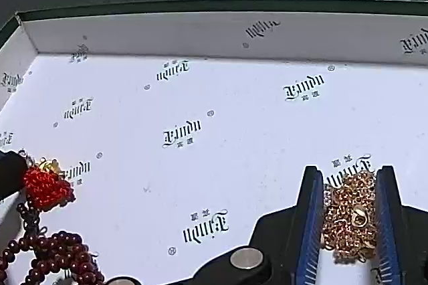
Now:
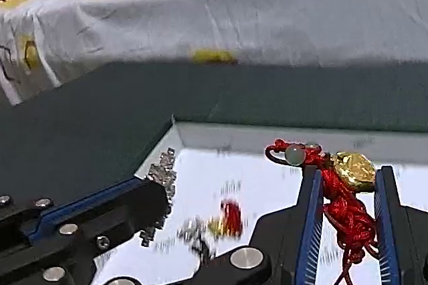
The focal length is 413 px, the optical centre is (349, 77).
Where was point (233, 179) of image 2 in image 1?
[84, 95]
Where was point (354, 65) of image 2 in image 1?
out of view
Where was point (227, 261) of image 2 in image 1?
on the gripper
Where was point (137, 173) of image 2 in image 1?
out of view
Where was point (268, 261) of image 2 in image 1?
on the gripper
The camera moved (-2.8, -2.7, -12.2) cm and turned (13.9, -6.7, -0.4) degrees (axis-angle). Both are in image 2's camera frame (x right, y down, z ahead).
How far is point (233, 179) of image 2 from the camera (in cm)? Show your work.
In image 1: (84, 95)
Lens distortion: too large to triangulate
Depth ≈ 32.2 cm
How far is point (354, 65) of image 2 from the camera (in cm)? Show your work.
In image 1: out of view, so can't triangulate
Depth ≈ 50.2 cm
